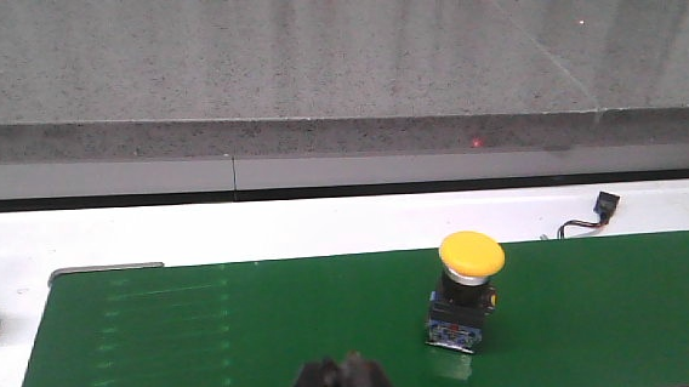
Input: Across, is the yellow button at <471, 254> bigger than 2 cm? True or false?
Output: True.
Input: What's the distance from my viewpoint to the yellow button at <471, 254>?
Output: About 350 mm.
